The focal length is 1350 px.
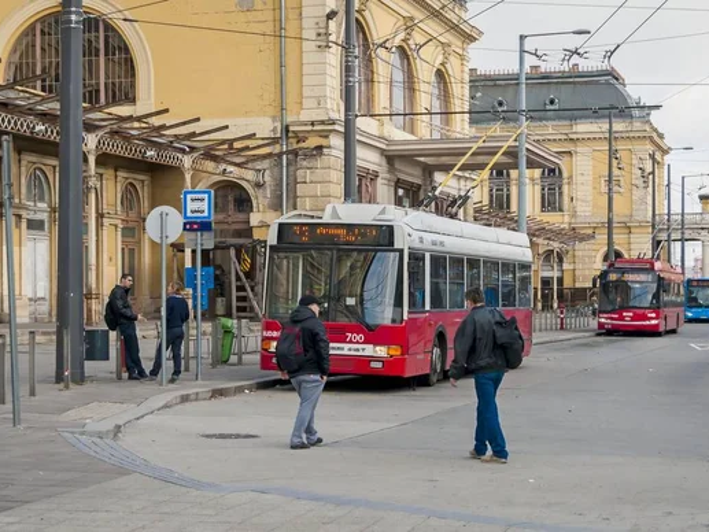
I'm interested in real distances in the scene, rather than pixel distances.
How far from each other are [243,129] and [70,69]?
21561 mm

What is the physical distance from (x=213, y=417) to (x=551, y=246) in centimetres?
5889

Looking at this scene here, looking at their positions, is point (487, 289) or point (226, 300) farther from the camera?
point (226, 300)

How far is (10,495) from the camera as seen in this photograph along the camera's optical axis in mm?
10119

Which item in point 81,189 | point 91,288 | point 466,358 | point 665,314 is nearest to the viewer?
point 466,358

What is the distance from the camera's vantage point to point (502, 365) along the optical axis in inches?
504

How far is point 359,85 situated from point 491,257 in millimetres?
17574

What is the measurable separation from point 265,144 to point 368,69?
6.03 m

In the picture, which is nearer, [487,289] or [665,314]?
[487,289]

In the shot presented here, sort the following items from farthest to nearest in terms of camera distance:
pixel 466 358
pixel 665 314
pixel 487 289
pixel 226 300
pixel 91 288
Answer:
pixel 665 314, pixel 226 300, pixel 91 288, pixel 487 289, pixel 466 358

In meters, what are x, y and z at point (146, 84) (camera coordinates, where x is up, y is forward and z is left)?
(5.60, 41.72, 6.42)

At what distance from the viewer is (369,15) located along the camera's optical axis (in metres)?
42.8

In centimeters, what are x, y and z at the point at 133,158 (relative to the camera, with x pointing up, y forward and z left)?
(296, 3728, 607)

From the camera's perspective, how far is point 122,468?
1170 centimetres

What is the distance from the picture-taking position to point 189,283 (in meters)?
22.5

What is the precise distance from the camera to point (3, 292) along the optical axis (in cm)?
3437

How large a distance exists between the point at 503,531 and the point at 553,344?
107 feet

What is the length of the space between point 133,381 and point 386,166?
1007 inches

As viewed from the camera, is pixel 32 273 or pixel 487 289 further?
pixel 32 273

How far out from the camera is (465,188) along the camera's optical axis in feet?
183

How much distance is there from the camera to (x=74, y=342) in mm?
19180

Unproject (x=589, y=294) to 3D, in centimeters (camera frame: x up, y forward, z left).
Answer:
(-164, 7887, -1370)

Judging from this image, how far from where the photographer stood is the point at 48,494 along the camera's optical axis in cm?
1023
